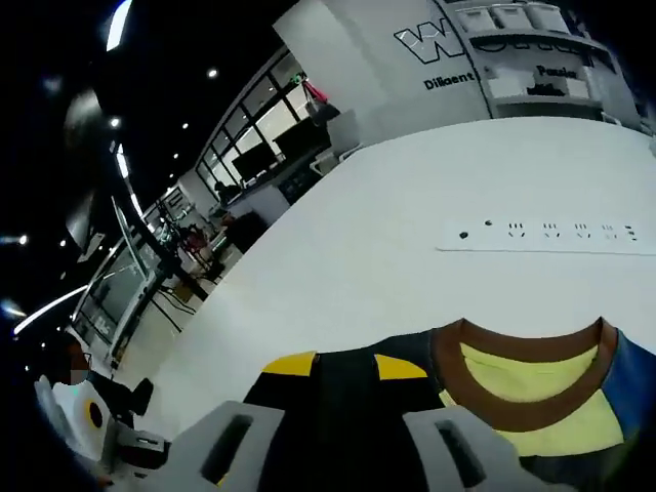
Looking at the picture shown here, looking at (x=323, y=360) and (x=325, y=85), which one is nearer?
(x=323, y=360)

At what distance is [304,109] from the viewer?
9.279 feet

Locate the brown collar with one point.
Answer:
(527, 349)

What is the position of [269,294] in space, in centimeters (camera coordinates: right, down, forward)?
(-10.6, 5.6, 30.7)

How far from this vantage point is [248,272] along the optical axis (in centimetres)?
41.3

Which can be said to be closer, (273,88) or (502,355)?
(502,355)

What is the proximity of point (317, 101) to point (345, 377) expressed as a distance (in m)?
2.507

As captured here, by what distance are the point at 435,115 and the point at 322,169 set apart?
155.4cm

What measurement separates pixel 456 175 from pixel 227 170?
575.6cm

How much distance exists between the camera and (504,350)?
10.2 cm

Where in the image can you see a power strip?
[542, 234]

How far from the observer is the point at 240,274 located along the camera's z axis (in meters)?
0.428

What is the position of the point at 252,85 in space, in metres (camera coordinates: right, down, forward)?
(-1.571, -3.068, 2.719)

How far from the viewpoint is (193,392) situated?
212 mm

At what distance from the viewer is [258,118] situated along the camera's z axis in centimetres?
327.8

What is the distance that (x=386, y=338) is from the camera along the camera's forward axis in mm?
158

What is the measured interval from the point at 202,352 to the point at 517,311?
1.344 feet

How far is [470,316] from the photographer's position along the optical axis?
0.140m

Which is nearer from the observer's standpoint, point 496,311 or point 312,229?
point 496,311
